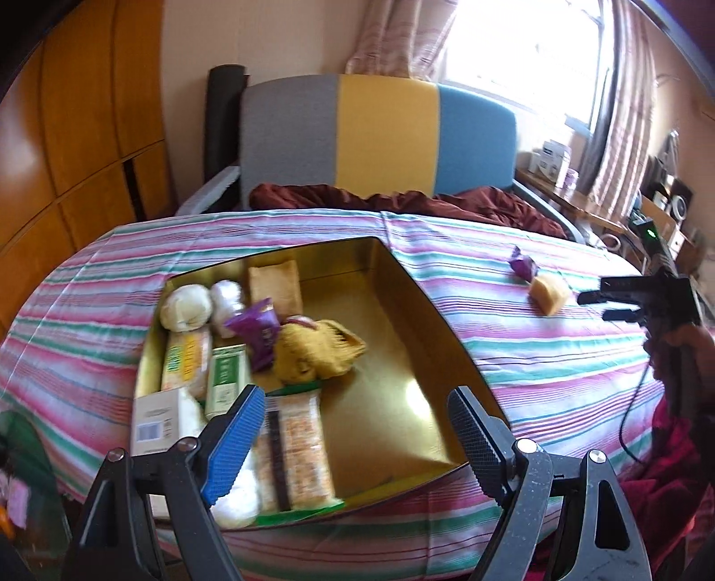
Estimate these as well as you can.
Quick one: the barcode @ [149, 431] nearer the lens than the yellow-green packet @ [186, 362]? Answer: Yep
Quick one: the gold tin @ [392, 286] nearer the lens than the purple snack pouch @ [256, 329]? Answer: Nope
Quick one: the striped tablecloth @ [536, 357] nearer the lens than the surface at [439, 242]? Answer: Yep
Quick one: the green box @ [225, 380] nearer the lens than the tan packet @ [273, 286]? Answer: Yep
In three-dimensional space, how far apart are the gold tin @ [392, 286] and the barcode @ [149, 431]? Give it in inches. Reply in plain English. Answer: The real-world distance between the gold tin @ [392, 286] and the barcode @ [149, 431] is approximately 11.3 inches.
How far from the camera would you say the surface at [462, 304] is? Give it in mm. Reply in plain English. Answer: Measured from the camera, the surface at [462, 304] is 332 millimetres away.
